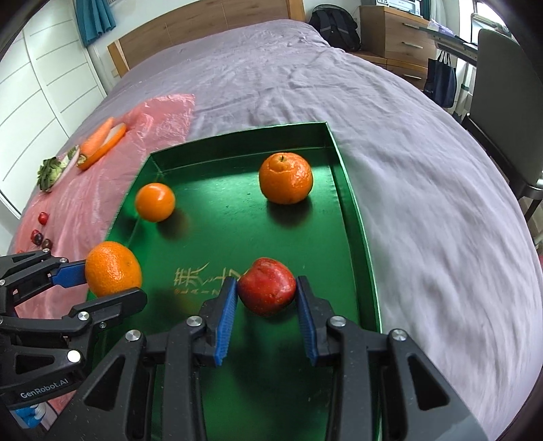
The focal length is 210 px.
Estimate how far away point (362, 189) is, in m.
0.166
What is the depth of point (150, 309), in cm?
14.4
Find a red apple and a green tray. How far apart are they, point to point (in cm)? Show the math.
Red apple: pixel (266, 288), depth: about 10.5 cm
Green tray: pixel (264, 394), depth: about 9.9 cm
Difference in the image plane: about 7.2 cm
Depth difference = 10.5 - 9.9 = 0.6 cm
Distance = sqrt(difference in the image plane^2 + depth difference^2) = sqrt(7.2^2 + 0.6^2) = 7.2 cm
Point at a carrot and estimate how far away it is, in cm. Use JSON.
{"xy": [117, 132], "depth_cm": 36.7}
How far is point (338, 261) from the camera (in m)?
0.141
